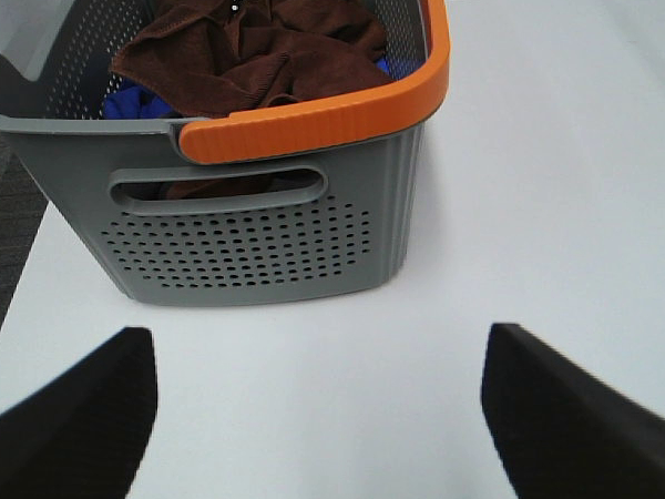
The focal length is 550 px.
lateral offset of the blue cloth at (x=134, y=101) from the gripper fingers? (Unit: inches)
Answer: Just about 6in to the left.
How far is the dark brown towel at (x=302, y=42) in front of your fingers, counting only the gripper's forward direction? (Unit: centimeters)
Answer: About 40cm along the axis.
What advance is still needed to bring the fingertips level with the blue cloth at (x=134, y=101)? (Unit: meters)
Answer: 0.37m or so.
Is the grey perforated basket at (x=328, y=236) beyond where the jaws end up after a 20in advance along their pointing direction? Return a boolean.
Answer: false
